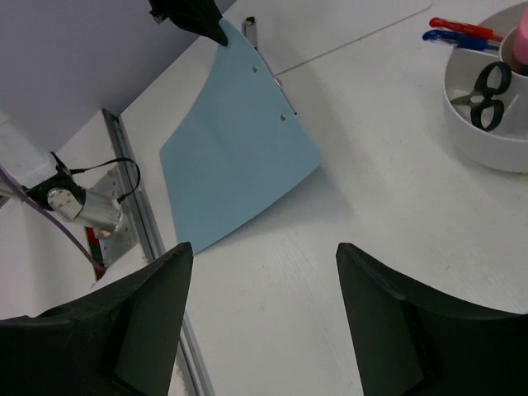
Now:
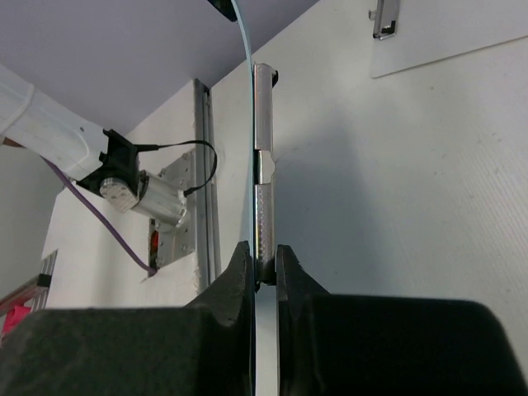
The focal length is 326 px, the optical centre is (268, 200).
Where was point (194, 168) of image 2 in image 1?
[120, 181]
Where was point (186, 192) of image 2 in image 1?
[119, 199]
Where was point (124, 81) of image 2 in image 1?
[32, 118]
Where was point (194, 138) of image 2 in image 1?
[114, 157]
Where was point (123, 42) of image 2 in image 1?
[28, 83]
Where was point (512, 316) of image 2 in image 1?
[350, 207]
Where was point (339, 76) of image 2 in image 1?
hidden
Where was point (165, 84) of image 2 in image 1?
[74, 117]
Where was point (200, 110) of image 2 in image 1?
[114, 134]
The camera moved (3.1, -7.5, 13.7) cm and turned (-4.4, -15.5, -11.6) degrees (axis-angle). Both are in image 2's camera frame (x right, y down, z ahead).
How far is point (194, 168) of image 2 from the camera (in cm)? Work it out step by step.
In image 1: (120, 181)
Lens distortion: small
With the camera's turn undone = (120, 181) rotated by (4.4, 15.5, 11.6) degrees = (224, 139)
Disparity in x = 224 - 194 = 30 px
Pixels from centre = 224 - 268 = -44 px
Depth = (focal length * move right - pixels from centre * move ahead) / disparity = (326 * 3.1 - (-44) * 13.7) / 30 = (1010.6 - (-602.8)) / 30 = 1613.4 / 30 = 53.8 cm
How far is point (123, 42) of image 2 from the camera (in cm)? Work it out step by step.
In image 1: (28, 83)
Lens distortion: small
With the camera's turn undone = (28, 83) rotated by (4.4, 15.5, 11.6) degrees = (164, 38)
Disparity in x = 164 - 123 = 41 px
Pixels from centre = 164 - 268 = -104 px
Depth = (focal length * move right - pixels from centre * move ahead) / disparity = (326 * 3.1 - (-104) * 13.7) / 41 = (1010.6 - (-1424.8)) / 41 = 2435.4 / 41 = 59.4 cm
